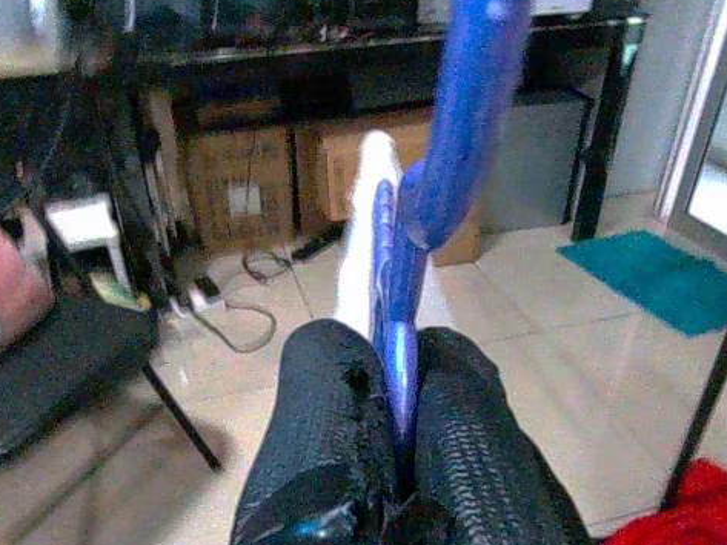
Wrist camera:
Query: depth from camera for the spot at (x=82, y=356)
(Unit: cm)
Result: 93.7 cm.
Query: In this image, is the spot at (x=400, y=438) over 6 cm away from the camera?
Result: Yes.
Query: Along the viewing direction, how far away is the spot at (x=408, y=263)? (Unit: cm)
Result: 7.1 cm.
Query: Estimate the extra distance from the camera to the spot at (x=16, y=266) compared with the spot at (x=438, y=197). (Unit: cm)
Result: 89.6 cm.
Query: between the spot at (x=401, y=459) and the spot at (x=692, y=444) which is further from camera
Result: The spot at (x=692, y=444).
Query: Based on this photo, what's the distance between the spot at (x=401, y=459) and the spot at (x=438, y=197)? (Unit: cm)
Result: 3.2 cm.
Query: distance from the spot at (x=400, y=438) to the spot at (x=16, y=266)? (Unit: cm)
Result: 105.8 cm.
